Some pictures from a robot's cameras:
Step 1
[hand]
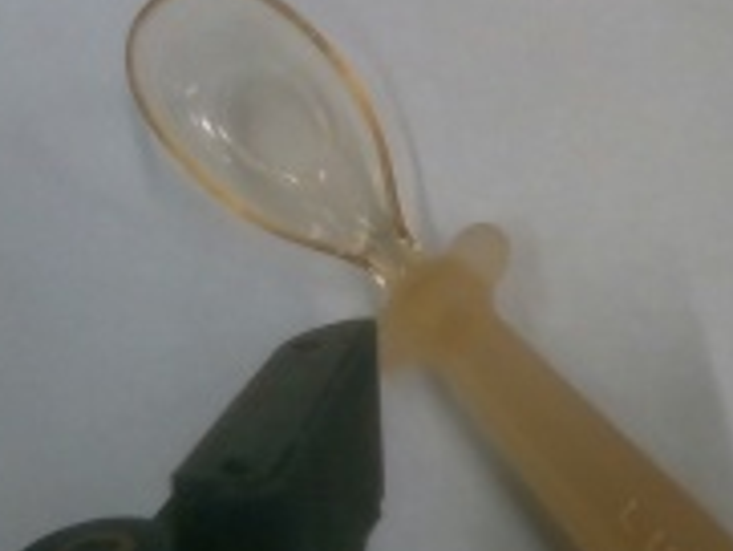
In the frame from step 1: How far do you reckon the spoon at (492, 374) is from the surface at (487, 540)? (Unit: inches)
1.0in.
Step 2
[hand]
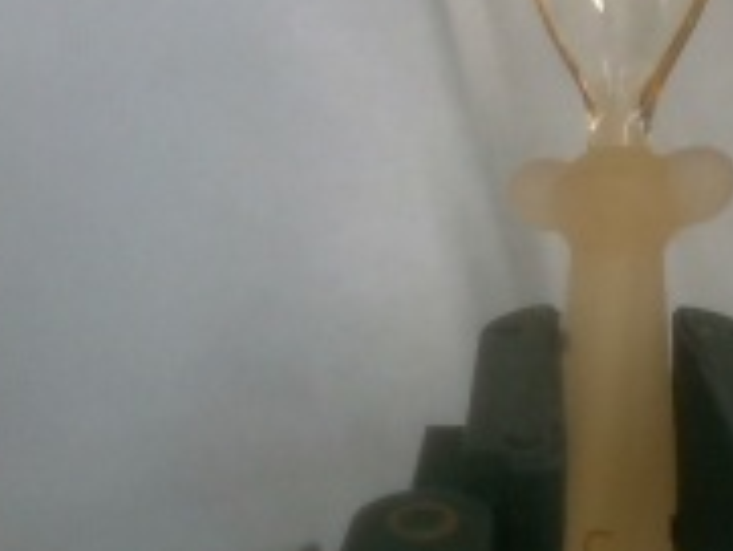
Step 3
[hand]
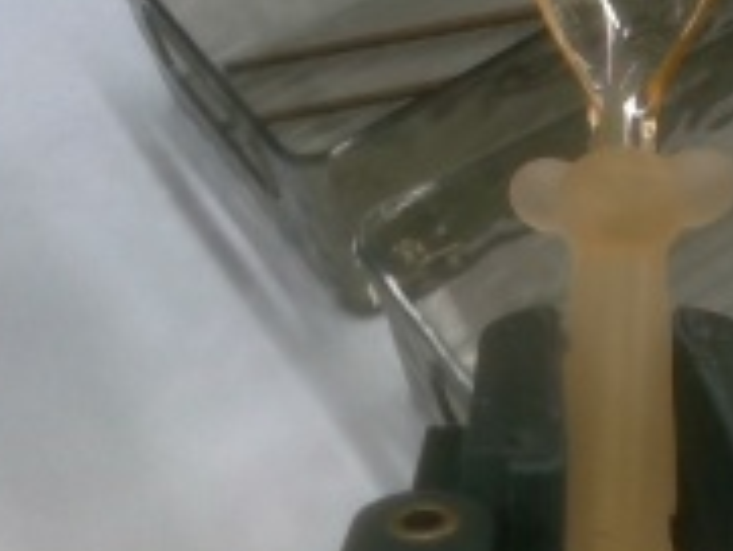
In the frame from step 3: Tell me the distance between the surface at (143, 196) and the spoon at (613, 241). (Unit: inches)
11.3in.
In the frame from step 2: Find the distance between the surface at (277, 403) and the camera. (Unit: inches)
5.3in.
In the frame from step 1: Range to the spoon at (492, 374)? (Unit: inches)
5.0in.
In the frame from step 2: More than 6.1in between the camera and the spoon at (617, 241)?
No.
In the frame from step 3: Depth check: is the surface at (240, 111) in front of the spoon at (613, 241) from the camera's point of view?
No.
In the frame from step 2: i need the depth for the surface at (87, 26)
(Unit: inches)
5.8in.
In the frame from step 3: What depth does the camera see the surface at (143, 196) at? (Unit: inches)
13.9in.
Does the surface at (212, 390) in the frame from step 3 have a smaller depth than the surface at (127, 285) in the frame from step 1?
No.
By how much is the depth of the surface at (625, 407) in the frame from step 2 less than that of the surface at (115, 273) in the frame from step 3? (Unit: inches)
9.8in.
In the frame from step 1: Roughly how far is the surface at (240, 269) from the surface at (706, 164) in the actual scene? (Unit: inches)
2.9in.
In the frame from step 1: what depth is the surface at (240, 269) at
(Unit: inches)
5.5in.
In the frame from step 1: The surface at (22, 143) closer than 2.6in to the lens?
No.
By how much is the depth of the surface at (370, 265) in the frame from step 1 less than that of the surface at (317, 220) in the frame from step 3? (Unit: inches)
4.9in.
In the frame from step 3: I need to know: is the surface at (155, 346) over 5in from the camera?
Yes.
